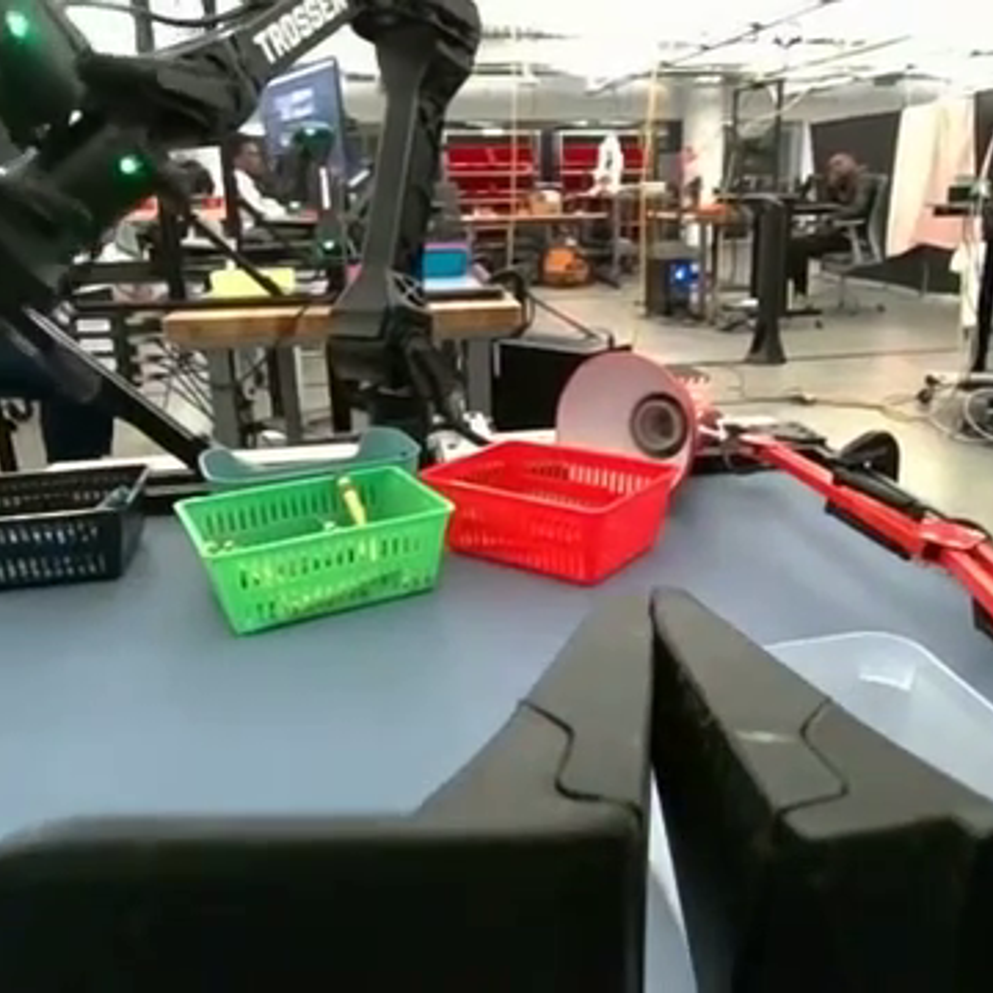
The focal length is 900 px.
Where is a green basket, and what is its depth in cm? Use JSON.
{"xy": [299, 566], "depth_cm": 51.6}
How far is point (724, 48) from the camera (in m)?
4.67
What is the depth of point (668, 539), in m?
0.65
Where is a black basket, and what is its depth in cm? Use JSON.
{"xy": [37, 528], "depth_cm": 57.1}
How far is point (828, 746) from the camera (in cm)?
6.9
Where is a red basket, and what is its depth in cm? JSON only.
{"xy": [558, 519], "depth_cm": 56.2}
